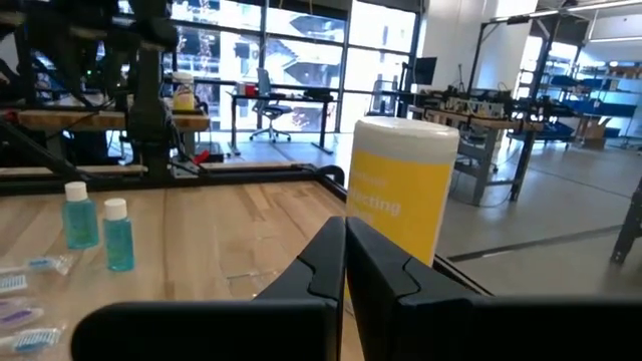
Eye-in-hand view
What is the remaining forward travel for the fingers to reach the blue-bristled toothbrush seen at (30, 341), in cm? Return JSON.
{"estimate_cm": 12.4}
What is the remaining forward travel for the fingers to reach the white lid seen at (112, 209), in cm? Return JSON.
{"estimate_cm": 24.3}
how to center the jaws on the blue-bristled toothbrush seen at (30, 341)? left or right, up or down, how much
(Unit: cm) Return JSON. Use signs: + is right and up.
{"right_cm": -26.9, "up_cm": -18.4}
